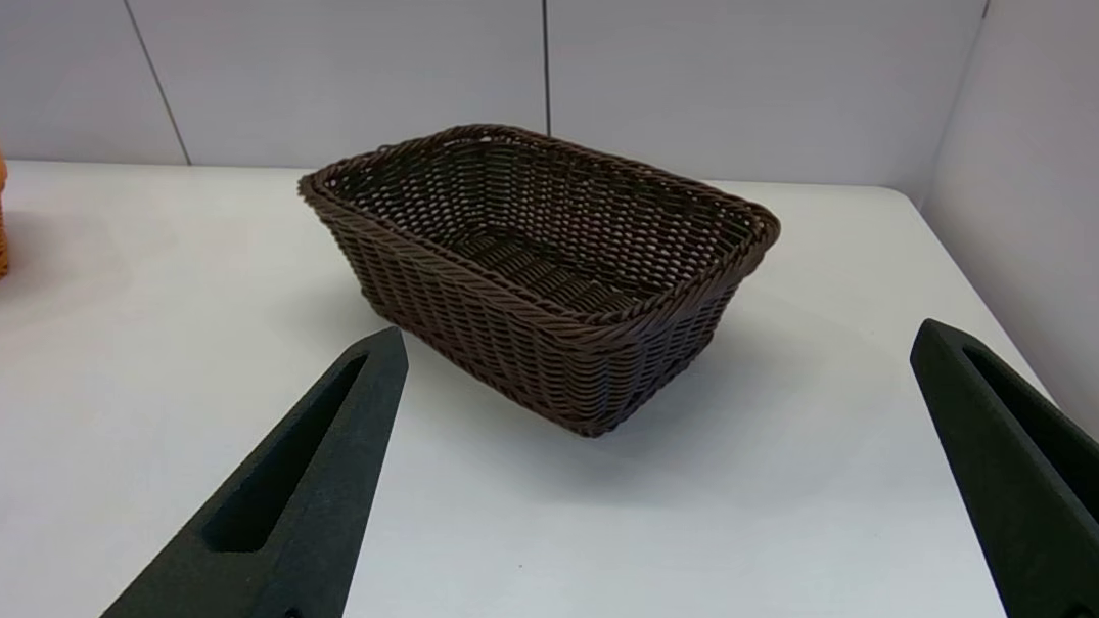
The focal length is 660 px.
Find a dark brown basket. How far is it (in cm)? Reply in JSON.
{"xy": [557, 259], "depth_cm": 53.7}
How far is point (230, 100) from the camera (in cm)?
68.6
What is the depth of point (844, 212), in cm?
63.9
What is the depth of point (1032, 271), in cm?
51.4
